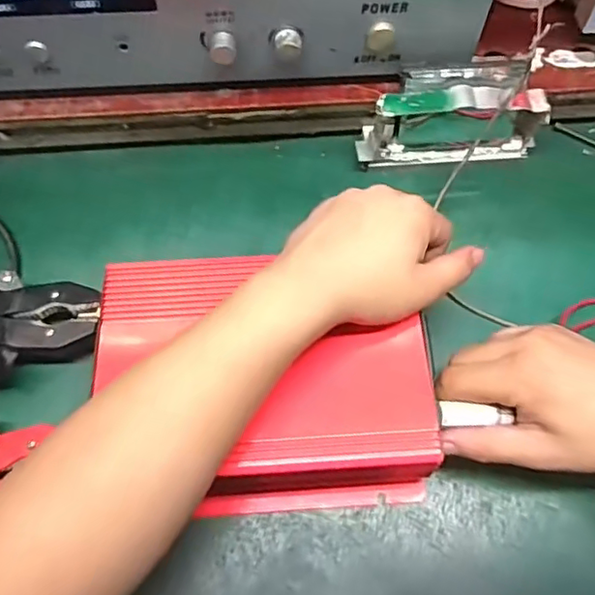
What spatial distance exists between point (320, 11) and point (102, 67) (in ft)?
0.56

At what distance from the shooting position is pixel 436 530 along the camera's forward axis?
0.38 metres

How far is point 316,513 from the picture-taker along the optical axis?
15.26 inches

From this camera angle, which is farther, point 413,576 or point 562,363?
point 413,576

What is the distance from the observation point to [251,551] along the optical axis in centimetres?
37.7

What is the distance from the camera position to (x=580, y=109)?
1.684 feet

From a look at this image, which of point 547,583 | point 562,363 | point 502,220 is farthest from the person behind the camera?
point 502,220

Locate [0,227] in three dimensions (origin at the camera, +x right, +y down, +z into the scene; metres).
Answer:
(-0.236, -0.057, 0.464)

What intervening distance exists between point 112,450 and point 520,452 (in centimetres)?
22.9

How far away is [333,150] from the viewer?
50.3 cm

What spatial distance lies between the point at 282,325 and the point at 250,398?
0.137 feet

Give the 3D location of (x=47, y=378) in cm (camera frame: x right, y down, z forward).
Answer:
(-18.0, 5.7, 42.8)

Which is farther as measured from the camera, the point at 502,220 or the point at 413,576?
the point at 502,220

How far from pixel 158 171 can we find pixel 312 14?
189 millimetres

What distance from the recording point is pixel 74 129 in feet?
1.58

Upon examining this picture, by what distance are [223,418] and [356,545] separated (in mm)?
145

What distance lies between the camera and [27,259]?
0.46 meters

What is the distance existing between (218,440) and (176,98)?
28.9 cm

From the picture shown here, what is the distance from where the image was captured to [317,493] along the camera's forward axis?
0.39 meters

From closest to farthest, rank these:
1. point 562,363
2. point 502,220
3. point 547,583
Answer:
point 562,363
point 547,583
point 502,220

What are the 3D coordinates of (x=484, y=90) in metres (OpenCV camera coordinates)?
(0.144, -0.160, 0.438)

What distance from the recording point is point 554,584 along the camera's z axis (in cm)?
37.0
